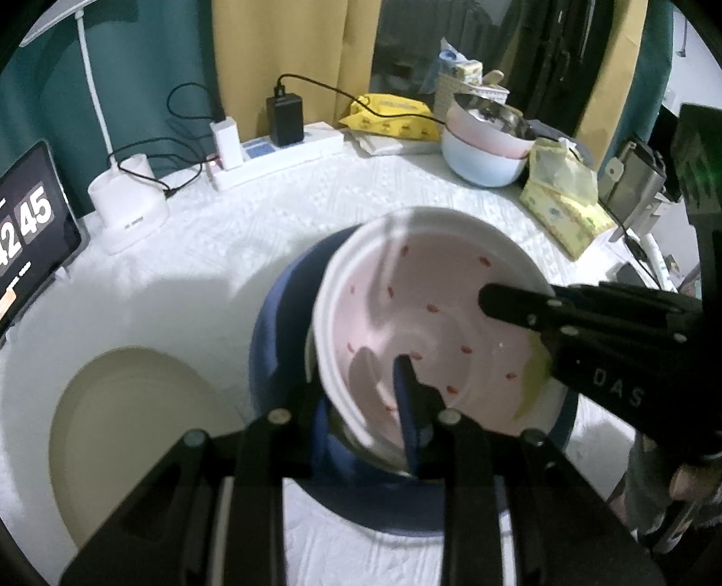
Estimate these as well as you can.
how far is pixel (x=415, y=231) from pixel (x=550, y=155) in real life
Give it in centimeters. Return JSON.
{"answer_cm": 25.7}
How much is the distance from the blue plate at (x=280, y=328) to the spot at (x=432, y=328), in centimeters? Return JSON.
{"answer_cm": 8.2}
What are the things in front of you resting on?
A table with a white covering
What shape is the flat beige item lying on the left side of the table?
It is round.
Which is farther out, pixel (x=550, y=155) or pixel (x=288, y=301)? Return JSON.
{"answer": "pixel (x=550, y=155)"}
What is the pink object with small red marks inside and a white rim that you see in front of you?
It is a bowl.
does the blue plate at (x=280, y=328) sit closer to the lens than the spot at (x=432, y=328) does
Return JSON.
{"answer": true}
